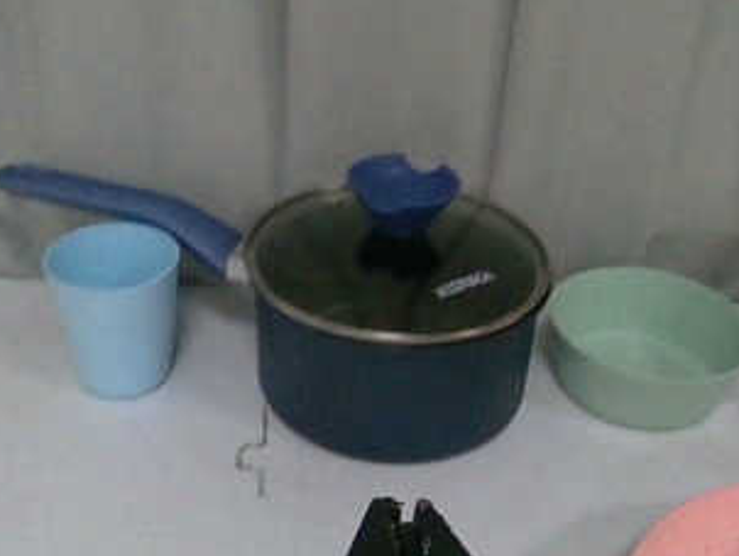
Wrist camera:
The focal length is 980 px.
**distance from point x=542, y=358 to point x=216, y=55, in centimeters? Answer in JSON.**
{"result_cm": 27.5}

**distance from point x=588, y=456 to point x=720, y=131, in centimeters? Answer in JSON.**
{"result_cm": 21.6}

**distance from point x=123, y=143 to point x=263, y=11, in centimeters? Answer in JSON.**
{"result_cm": 12.1}

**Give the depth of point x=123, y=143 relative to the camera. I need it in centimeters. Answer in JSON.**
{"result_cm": 59.6}

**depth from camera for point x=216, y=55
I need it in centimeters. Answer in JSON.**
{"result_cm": 56.7}

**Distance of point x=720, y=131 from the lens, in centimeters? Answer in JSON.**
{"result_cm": 60.9}

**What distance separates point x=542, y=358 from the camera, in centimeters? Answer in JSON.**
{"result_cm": 62.9}

